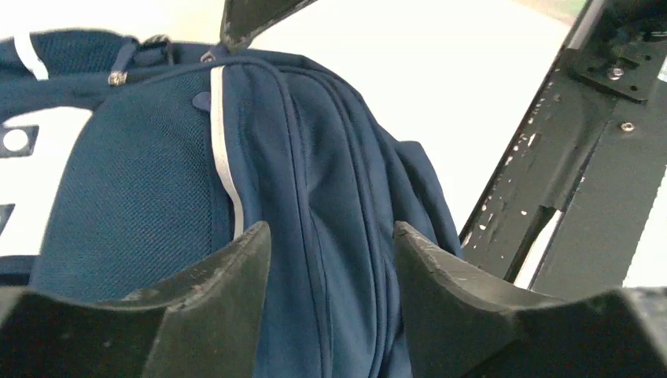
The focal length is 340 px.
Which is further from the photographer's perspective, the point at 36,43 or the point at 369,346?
the point at 36,43

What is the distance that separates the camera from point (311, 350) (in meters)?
0.18

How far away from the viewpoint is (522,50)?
346 millimetres

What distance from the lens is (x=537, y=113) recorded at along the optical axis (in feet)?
1.05

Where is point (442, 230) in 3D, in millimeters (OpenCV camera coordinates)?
(74, 28, 234)

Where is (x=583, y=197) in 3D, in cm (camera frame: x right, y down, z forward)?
(21.5, 0.6, 29.0)

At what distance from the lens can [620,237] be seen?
278 mm

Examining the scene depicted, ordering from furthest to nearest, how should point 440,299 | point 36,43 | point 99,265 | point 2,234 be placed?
point 36,43 > point 2,234 > point 99,265 > point 440,299

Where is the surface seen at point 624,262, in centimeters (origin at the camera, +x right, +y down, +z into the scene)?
(23.5, 5.8, 27.1)

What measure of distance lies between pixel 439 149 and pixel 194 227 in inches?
8.76

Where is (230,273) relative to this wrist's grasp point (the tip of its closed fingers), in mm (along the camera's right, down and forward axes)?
(-26, 4, -59)

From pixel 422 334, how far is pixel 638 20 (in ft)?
1.33

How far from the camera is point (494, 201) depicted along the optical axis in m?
0.29

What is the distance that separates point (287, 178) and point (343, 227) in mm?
44

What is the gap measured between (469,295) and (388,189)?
0.16 meters

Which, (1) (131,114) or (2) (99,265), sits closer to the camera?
(2) (99,265)

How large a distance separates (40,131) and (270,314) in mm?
215

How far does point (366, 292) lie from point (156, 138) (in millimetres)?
161

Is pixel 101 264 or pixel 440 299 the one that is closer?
pixel 440 299

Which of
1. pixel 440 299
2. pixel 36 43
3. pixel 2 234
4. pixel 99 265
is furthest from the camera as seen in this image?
pixel 36 43

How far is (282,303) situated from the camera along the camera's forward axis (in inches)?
7.35

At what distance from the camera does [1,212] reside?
21.9 cm

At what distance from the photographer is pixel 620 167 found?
0.976 ft

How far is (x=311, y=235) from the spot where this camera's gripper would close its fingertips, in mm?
44

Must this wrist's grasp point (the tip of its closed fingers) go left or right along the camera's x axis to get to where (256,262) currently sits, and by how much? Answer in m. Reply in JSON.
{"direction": "left", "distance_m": 0.026}

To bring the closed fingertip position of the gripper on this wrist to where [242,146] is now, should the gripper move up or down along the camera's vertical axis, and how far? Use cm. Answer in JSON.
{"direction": "up", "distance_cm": 4.4}

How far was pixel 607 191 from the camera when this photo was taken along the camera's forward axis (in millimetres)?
291
